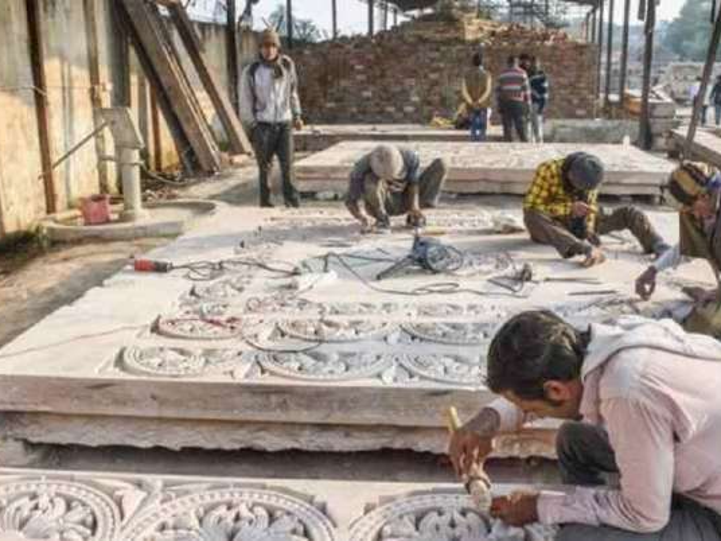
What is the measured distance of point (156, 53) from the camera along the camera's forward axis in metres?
9.11

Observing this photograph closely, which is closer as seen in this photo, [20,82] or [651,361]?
[651,361]

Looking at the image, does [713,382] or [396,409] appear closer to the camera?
[713,382]

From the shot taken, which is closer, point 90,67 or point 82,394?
point 82,394

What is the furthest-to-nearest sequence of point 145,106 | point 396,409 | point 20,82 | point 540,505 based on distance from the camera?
point 145,106 → point 20,82 → point 396,409 → point 540,505

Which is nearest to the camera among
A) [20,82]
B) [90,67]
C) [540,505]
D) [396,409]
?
[540,505]

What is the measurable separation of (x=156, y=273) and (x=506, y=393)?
122 inches

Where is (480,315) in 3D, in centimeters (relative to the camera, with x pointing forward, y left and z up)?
(365, -58, -22)

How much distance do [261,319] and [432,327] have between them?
0.82m

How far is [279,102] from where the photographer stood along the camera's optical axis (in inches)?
266

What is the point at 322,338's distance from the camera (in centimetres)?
338

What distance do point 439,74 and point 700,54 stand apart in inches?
2104

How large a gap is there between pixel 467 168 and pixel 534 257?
3.11m

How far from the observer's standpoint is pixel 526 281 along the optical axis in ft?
13.8

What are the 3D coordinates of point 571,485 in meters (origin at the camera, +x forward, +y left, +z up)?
(2.13, -0.59, -0.60)

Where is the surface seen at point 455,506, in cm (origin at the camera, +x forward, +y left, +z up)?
(218, -27, -68)

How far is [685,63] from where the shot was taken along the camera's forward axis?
3476 centimetres

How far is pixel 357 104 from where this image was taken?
16890mm

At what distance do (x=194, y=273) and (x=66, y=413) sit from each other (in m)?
1.50

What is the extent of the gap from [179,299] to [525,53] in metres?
13.9

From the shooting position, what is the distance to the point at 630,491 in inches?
64.0

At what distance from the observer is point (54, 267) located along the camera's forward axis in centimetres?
579

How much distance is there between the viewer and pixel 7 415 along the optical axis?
9.98 feet
